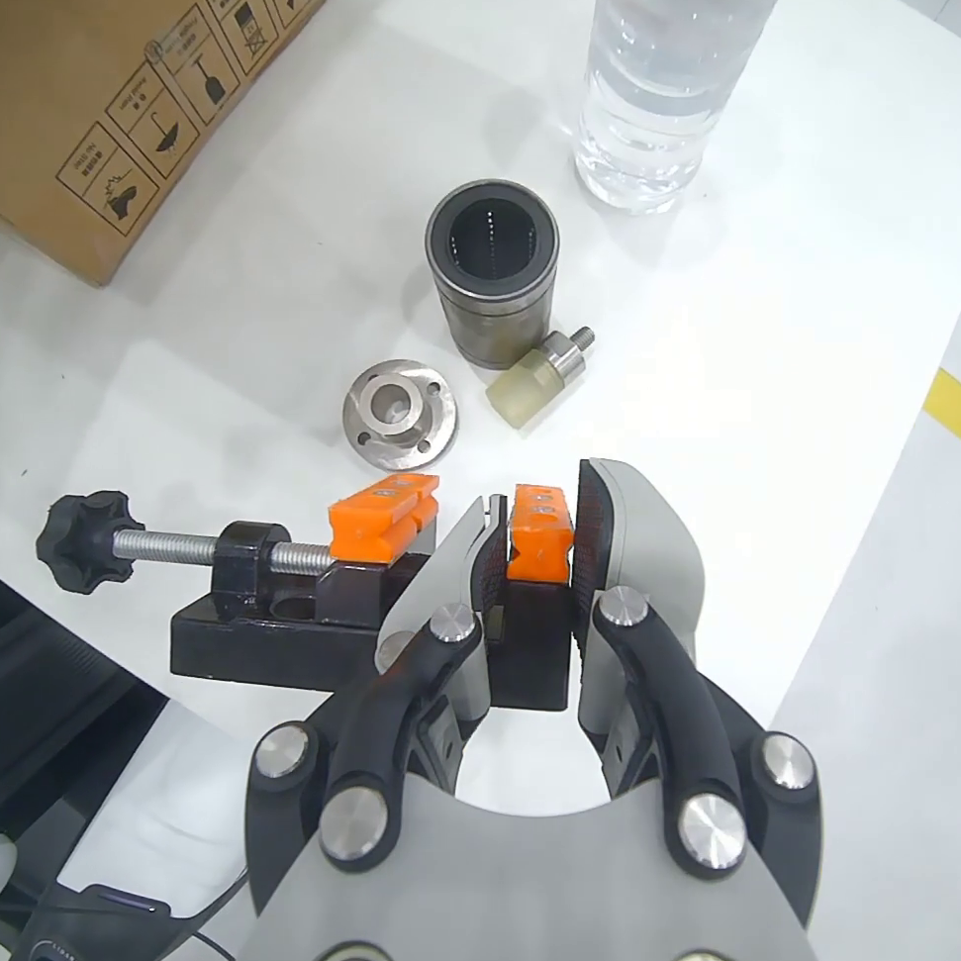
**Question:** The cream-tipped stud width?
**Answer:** 25 mm

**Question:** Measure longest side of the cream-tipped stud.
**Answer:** 63 mm

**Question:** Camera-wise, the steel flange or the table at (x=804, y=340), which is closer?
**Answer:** the steel flange

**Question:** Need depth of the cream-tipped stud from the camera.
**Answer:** 231 mm

